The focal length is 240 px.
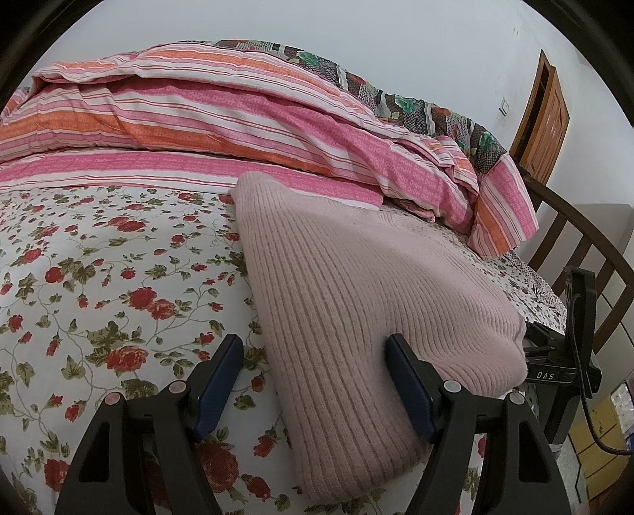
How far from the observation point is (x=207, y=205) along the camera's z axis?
24.8 centimetres

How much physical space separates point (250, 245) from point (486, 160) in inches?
27.18

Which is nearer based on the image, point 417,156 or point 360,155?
point 360,155

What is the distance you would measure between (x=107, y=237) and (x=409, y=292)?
231 mm

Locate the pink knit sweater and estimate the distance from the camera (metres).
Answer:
(337, 285), 0.124 metres

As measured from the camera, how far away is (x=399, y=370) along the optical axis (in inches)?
3.74

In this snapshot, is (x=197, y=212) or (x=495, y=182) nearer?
(x=197, y=212)

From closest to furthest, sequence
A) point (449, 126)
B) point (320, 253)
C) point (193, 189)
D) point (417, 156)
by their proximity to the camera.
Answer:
1. point (320, 253)
2. point (193, 189)
3. point (417, 156)
4. point (449, 126)

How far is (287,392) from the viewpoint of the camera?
91mm

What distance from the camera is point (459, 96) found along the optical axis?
0.672 metres

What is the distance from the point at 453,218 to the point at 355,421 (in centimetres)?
62.2

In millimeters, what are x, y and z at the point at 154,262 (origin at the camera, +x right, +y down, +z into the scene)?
(-115, -10, 149)

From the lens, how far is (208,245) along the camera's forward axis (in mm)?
190

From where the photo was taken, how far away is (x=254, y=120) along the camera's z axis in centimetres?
30.5

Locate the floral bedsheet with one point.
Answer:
(99, 258)

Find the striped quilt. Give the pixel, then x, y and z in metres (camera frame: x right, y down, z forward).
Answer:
[238,119], at (-0.112, -0.231, 0.295)

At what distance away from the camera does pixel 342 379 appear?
0.091m

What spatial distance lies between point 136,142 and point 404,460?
0.447m

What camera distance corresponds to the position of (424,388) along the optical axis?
75 millimetres

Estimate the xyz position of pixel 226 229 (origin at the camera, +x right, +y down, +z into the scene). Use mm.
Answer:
(-84, -45, 222)
